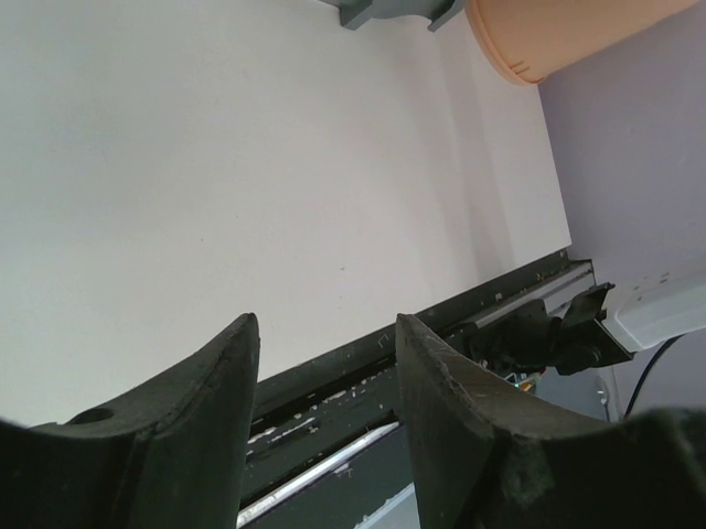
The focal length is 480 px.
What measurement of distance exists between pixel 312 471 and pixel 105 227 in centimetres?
26.0

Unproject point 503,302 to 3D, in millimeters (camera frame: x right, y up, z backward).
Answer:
(202, -51, -648)

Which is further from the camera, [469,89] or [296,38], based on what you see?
[469,89]

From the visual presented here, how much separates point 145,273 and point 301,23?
0.288 meters

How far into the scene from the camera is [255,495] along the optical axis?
36.9 cm

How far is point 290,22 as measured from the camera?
448 millimetres

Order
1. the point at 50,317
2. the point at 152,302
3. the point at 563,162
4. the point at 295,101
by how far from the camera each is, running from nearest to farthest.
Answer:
the point at 50,317 → the point at 152,302 → the point at 295,101 → the point at 563,162

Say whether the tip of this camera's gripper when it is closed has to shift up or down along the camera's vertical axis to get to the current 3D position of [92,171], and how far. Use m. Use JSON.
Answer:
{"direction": "up", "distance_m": 0.082}

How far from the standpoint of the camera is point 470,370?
0.098 meters

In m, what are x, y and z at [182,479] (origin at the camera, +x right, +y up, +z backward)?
(-0.026, -0.033, -0.070)

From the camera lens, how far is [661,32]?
69.4 centimetres

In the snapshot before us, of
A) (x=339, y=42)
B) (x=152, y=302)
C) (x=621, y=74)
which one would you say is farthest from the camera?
(x=621, y=74)

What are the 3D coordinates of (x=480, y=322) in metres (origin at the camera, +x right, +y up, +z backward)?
(0.157, -0.072, -0.594)

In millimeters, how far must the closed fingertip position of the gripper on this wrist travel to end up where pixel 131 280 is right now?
229

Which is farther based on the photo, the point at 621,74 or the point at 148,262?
the point at 621,74

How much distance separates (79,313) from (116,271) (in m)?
0.036

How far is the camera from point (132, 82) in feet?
1.115

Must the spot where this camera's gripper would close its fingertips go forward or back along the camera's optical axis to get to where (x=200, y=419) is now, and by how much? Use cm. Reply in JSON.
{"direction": "back", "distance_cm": 7.0}

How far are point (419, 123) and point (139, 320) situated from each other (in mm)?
390

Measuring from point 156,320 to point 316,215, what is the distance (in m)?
0.176

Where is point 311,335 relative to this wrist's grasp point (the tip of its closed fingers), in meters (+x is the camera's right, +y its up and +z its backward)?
(-0.030, -0.046, -0.277)

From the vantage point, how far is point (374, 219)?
0.496 metres

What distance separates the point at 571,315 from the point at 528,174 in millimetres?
275

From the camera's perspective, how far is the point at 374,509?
44.4cm

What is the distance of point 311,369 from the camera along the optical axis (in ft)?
1.387

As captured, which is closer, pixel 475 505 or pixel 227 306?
pixel 475 505

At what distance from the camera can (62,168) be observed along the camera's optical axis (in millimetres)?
302
